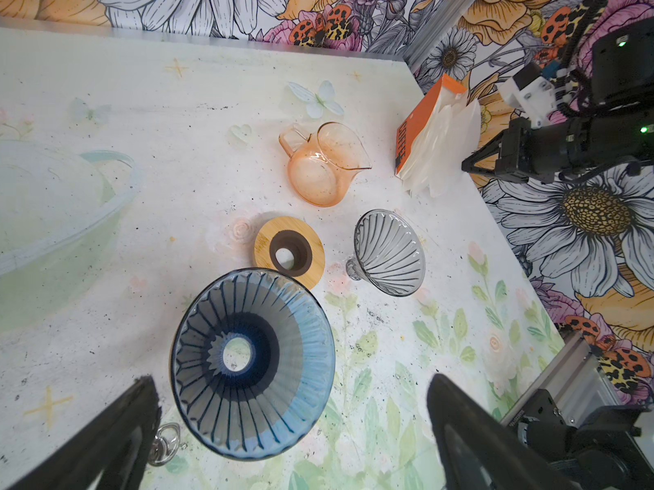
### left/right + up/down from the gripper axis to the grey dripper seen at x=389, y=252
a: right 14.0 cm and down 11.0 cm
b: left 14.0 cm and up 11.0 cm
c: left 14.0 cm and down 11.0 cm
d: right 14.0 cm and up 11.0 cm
a

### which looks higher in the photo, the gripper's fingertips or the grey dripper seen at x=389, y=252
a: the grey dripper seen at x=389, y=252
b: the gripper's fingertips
a

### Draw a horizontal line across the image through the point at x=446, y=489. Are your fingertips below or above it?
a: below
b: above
b

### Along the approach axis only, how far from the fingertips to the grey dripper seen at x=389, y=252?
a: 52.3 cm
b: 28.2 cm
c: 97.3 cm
b

